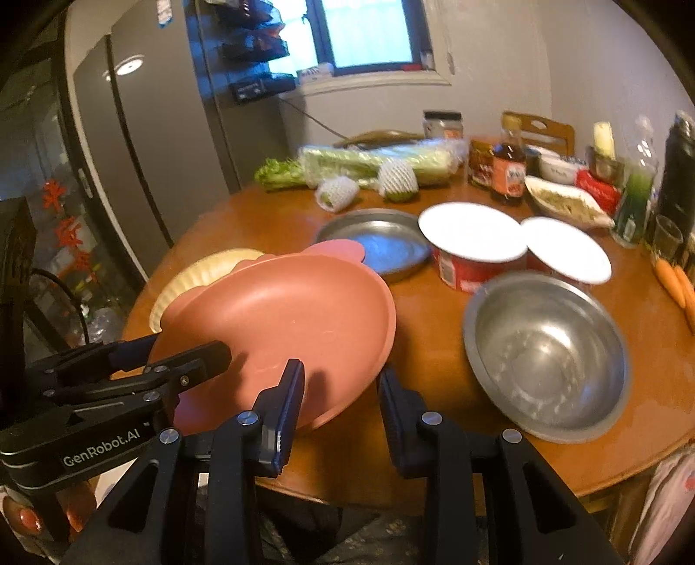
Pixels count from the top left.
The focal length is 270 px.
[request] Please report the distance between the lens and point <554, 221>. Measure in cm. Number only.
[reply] 22.4
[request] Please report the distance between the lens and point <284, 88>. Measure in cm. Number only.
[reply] 91.1
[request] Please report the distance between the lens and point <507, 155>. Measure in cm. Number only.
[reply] 32.3
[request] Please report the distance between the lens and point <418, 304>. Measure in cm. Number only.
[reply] 24.1
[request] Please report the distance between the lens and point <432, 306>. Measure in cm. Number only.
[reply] 23.7
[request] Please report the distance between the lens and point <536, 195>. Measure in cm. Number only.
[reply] 35.4
